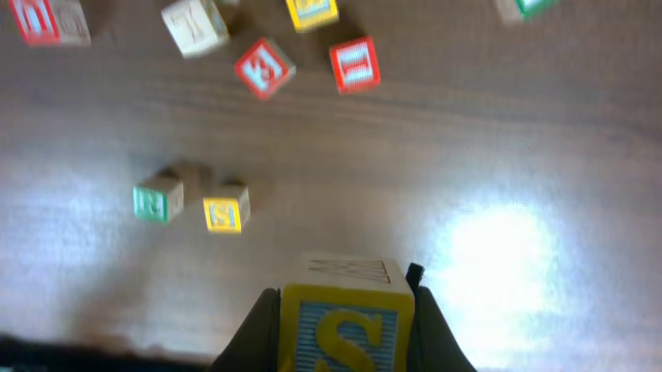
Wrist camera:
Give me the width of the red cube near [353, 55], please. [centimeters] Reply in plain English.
The red cube near [353, 55] is approximately 3.1 centimeters in width.
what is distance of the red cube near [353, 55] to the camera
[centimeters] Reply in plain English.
The red cube near [353, 55] appears at a camera distance of 23.2 centimeters.
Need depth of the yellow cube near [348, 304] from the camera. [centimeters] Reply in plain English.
The camera sees the yellow cube near [348, 304] at a depth of 7.3 centimeters.
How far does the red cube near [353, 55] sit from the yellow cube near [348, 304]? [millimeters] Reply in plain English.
The 3D distance between the yellow cube near [348, 304] and the red cube near [353, 55] comes to 197 millimeters.
